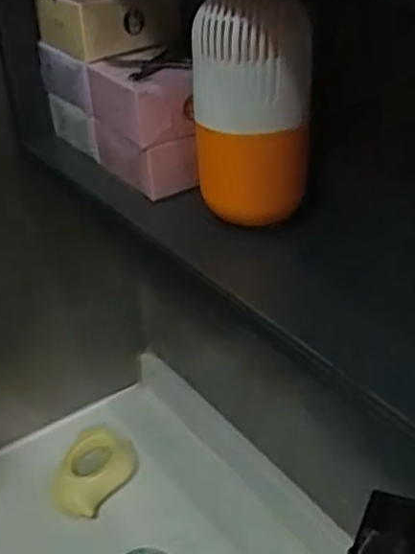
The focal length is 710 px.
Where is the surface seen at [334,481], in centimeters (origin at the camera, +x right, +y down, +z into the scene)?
(10.4, 16.9, 58.0)

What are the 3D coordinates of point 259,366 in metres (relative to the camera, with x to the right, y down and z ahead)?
(0.048, 0.083, 0.653)

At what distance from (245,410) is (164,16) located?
37.4cm

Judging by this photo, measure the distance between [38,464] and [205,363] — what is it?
8.14 inches

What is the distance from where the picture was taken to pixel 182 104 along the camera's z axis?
17.13 inches

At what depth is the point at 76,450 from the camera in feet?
2.307

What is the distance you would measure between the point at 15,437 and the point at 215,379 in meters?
0.225

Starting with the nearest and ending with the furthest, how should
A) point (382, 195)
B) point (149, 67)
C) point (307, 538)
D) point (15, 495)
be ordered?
point (382, 195) → point (149, 67) → point (307, 538) → point (15, 495)

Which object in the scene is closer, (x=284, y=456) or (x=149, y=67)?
(x=149, y=67)

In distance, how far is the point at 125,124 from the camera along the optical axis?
0.447 meters

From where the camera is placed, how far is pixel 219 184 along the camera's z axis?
1.344ft

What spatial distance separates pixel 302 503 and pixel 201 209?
0.336m

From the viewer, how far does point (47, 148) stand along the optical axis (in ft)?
1.685

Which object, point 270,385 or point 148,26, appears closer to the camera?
point 148,26

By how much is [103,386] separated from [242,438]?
18.0cm

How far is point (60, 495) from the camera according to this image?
25.65 inches

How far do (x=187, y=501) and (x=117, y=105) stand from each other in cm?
41.8

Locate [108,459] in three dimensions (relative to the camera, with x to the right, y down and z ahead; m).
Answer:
(-0.098, 0.182, 0.695)

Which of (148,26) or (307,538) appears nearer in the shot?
(148,26)

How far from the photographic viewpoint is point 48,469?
2.410 ft

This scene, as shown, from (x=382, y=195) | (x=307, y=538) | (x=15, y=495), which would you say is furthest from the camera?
(x=15, y=495)

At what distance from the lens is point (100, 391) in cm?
79.0

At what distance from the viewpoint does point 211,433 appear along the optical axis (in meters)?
0.719
